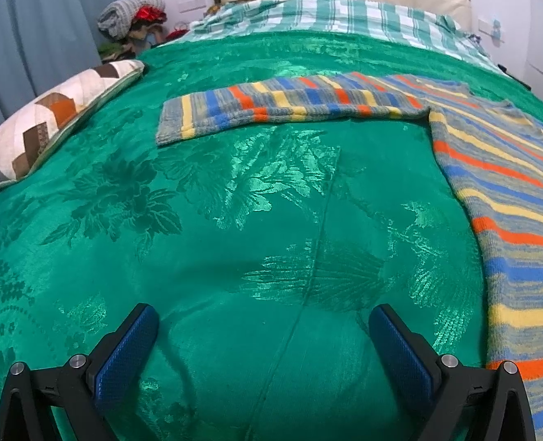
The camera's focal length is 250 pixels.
How far away from the viewer does the spot at pixel (x=328, y=233) sit, in mm? The camera is 116 millimeters from the spot at pixel (x=328, y=233).
160 millimeters — is the spot at pixel (x=340, y=315) closer than that to the camera? Yes
From where the camera is, is the spot at pixel (x=131, y=91) the more distant one compared to the spot at pixel (x=178, y=55)? No
Depth to the spot at pixel (x=214, y=193), please. In mm, please. Close to 139 millimeters.
farther from camera: the spot at pixel (x=120, y=171) than the spot at pixel (x=318, y=212)? Yes
what's the real distance the spot at pixel (x=328, y=233) to the spot at pixel (x=178, y=55)
In mm, please. That's roughly 747 millimeters.
